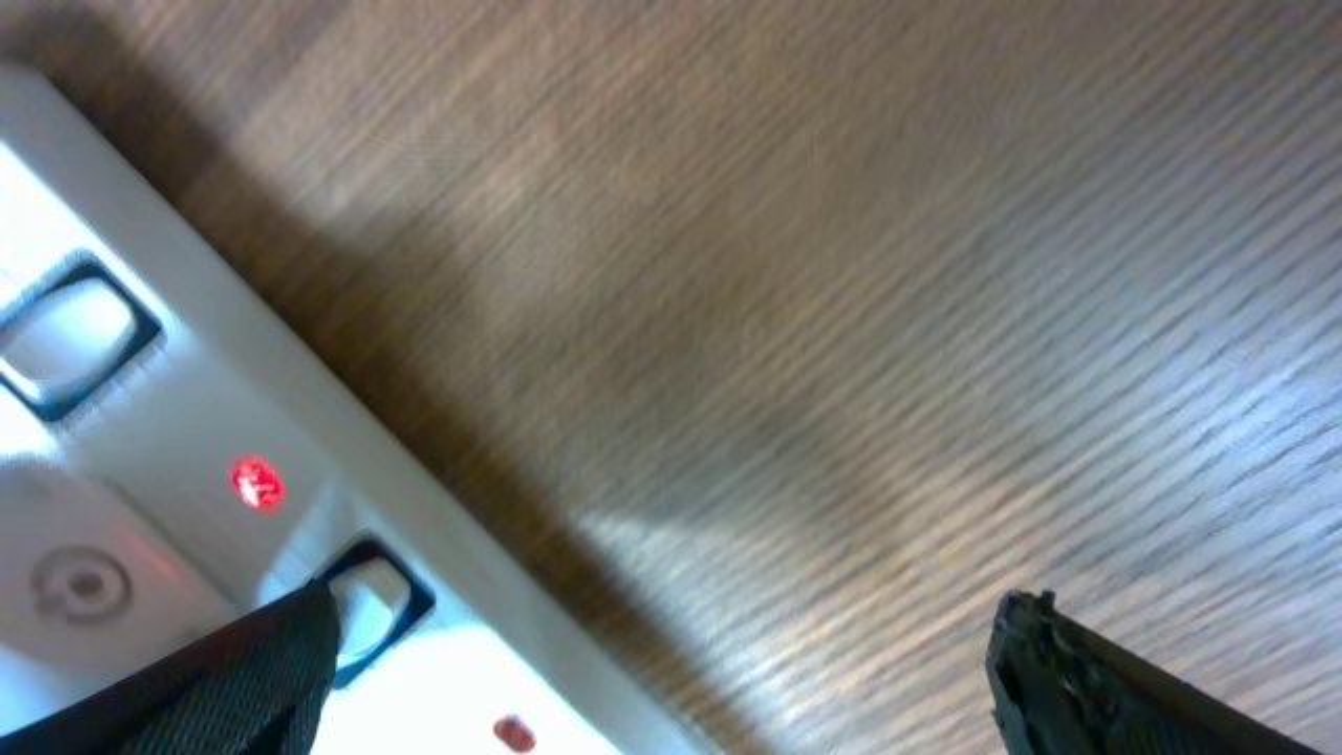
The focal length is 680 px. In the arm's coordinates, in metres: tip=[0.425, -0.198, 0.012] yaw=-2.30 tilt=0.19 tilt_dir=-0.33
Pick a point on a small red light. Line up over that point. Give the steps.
Small red light: at (258, 483)
Spot straight below the gripper: (673, 550)
Offset right in the picture ≈ -0.058 m
Offset up in the picture ≈ 0.020 m
Picture right, in the arm's axes = (cos(yaw), sin(yaw)) = (cos(-2.30), sin(-2.30)) = (-0.666, -0.746)
Picture up, in the arm's axes = (-sin(yaw), cos(yaw)) = (0.746, -0.666)
Move = offset right · picture right + offset up · picture up = -0.058 · (-0.666, -0.746) + 0.020 · (0.746, -0.666) = (0.054, 0.030) m
New position = tip + move = (0.425, -0.198) + (0.054, 0.030) = (0.479, -0.168) m
Distance to move = √(0.054² + 0.030²) = 0.062 m
Lined up before moving (within 0.02 m)? 0.062 ≥ 0.02, so no
